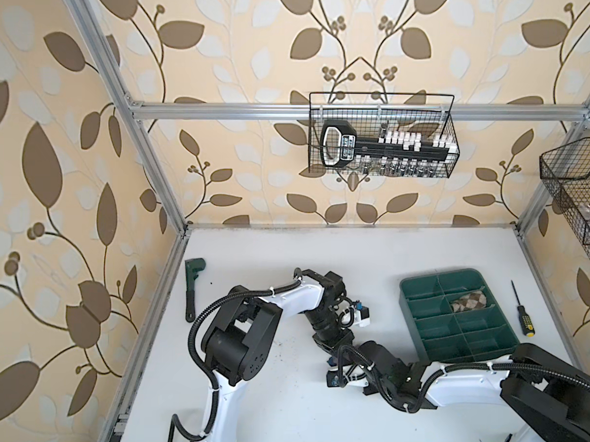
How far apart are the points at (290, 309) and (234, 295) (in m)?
0.131
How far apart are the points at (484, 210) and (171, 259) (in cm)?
106.7
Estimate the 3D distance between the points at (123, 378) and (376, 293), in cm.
72.0
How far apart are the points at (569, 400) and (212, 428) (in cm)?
54.1
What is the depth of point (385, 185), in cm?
112.9
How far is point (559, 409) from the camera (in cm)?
45.6
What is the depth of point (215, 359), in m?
0.566
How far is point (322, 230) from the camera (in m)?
1.222
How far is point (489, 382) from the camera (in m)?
0.509
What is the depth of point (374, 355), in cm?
68.0
